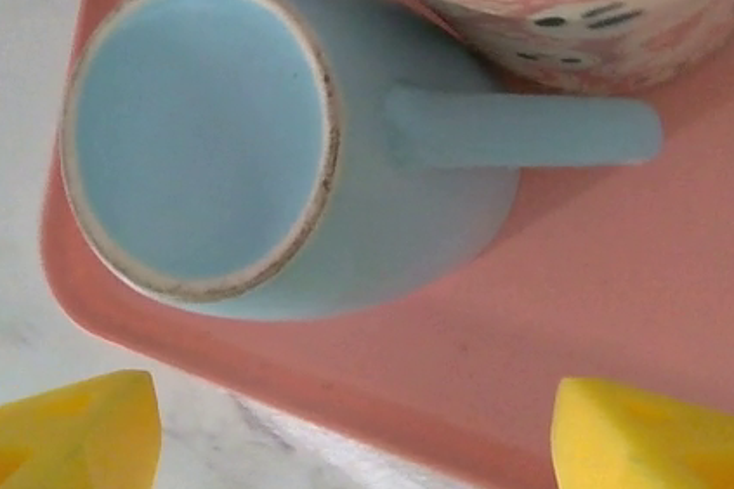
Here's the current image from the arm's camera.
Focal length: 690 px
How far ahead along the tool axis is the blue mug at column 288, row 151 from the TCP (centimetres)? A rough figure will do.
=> Around 3 centimetres forward.
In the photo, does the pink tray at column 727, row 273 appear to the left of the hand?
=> No.
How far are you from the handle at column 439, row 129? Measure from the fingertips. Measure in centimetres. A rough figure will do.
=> 5 centimetres, roughly.
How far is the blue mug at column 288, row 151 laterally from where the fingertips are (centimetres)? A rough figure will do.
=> About 1 centimetre left.
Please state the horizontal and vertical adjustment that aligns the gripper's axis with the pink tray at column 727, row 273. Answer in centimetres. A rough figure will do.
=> Move the gripper 10 centimetres right and 3 centimetres down.
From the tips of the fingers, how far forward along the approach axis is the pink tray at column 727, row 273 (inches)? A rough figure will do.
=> 3 inches from the fingertips.
